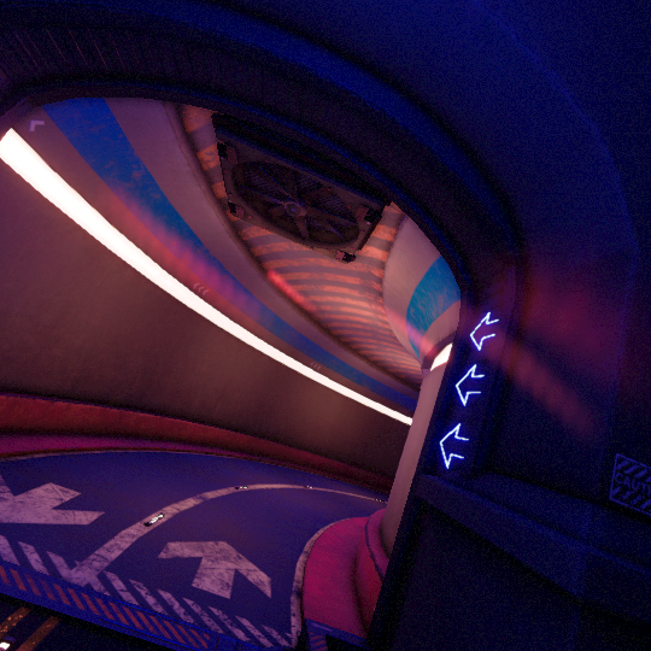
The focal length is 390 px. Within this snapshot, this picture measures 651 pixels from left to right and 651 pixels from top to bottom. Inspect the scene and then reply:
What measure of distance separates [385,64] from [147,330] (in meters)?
17.5

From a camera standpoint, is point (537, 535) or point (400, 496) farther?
point (400, 496)

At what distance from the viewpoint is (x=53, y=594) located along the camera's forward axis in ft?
23.3

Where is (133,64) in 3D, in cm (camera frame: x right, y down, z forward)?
(-487, -665, 968)

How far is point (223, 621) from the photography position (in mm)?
8339

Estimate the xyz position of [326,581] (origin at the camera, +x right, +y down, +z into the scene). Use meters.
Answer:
(0.05, 7.66, 11.99)

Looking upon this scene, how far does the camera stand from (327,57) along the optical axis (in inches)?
338

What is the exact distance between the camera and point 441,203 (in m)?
9.92

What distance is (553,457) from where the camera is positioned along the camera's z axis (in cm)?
584

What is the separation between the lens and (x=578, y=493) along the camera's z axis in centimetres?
521

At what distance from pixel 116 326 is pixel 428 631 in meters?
17.4

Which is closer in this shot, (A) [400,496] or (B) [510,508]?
(B) [510,508]

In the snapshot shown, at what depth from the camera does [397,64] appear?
26.9ft

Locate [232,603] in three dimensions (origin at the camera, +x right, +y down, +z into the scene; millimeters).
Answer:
(-2089, 6253, 9136)

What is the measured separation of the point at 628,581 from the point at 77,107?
50.1ft

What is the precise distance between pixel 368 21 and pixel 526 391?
26.4ft

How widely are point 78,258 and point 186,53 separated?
9.36 meters

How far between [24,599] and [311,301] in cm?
2249

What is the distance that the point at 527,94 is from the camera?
6.74m

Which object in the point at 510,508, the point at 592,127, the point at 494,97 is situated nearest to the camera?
the point at 510,508

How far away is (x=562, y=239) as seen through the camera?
7200mm

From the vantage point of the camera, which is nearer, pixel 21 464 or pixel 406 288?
pixel 21 464

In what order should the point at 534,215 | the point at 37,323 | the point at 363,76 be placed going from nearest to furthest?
1. the point at 534,215
2. the point at 363,76
3. the point at 37,323
